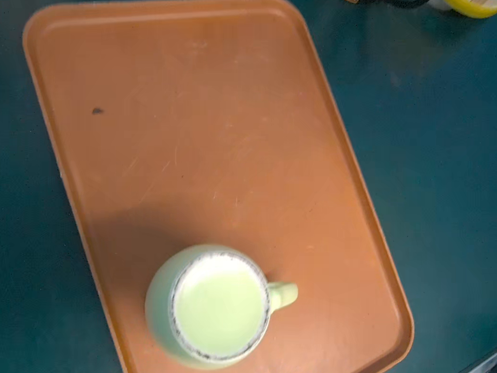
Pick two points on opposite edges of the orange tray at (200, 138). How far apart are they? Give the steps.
Real span ≈ 27.5 cm
Opposite edges: (86, 254), (358, 168)
Span in pixels = √((358 - 86)² + (254 - 168)²) = 285 px
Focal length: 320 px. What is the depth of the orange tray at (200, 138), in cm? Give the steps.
Depth = focal length × real span / span in pixels = 320 × 27.5 / 285 = 30.9 cm
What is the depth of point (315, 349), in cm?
30.3
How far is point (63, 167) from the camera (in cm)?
25.4
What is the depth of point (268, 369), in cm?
28.5
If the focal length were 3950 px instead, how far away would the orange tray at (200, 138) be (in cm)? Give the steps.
Depth = focal length × real span / span in pixels = 3950 × 27.5 / 285 = 381.1 cm
